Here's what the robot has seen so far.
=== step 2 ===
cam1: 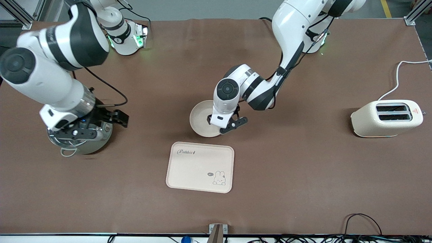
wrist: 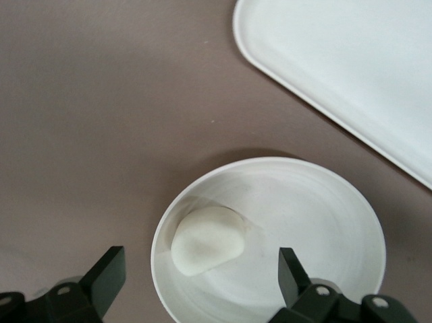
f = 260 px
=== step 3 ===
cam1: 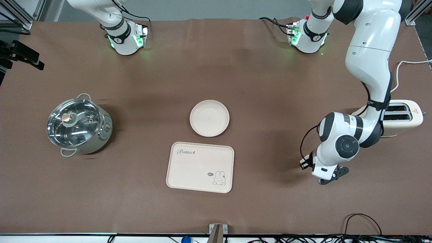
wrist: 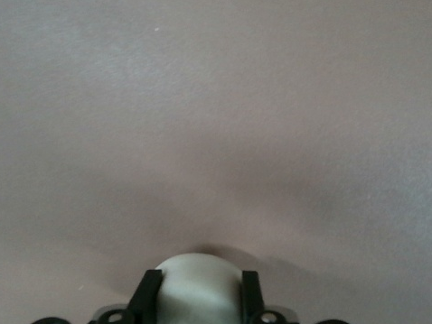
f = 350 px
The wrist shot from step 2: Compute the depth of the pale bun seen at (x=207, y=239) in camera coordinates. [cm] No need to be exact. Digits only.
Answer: 21
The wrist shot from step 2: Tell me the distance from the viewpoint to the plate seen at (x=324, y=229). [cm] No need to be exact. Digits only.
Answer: 23
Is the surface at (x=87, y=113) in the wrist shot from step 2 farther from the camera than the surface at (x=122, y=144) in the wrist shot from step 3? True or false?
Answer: True
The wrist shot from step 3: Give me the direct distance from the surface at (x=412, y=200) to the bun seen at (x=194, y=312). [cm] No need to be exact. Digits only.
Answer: 12
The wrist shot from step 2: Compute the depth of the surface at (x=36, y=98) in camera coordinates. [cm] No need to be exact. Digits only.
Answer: 22
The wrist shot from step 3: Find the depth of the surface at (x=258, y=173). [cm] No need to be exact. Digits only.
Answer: 18
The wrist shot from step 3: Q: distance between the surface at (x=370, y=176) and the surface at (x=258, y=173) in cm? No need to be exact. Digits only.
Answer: 6
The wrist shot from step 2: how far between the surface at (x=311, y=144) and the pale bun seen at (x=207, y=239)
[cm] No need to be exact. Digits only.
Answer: 12
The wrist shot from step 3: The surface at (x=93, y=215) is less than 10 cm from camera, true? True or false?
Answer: False
